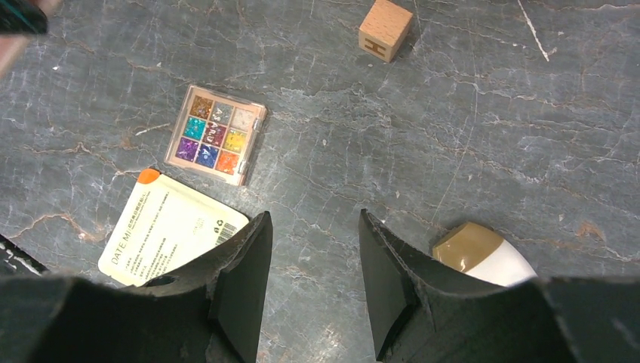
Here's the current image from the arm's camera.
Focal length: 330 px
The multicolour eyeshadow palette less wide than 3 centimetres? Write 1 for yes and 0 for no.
0

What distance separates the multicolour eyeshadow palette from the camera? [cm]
27.8

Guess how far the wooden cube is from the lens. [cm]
24.1

